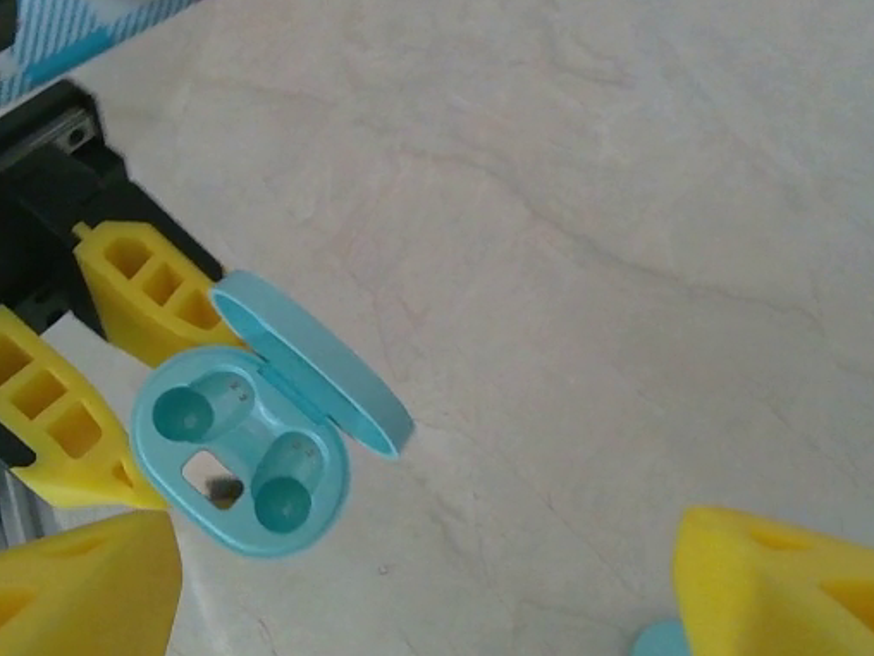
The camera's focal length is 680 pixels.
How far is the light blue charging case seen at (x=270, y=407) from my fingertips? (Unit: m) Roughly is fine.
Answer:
0.09
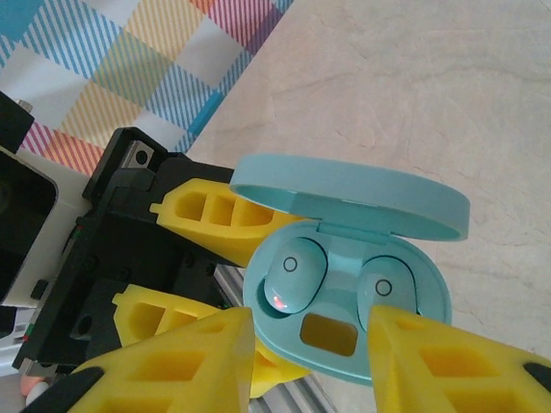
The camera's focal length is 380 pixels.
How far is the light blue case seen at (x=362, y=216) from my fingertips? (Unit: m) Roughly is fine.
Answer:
0.03
